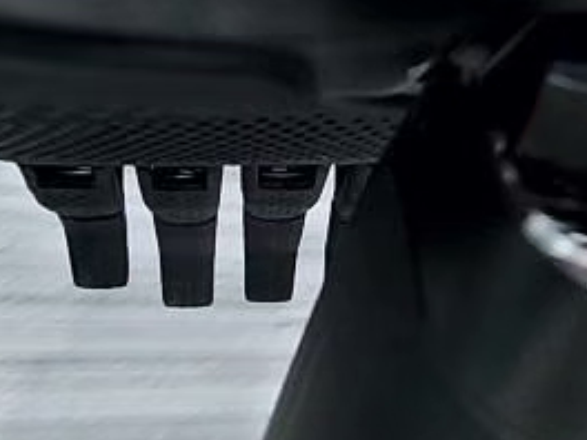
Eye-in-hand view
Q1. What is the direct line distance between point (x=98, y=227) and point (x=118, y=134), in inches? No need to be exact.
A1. Approx. 3 in

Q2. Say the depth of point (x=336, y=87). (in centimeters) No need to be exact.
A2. Approx. 7 cm

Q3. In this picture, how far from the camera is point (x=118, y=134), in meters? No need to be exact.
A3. Approx. 0.08 m

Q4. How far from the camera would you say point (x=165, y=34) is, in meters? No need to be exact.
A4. Approx. 0.06 m

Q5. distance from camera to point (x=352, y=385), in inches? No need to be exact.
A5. Approx. 3 in

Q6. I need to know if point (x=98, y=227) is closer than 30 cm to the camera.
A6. Yes

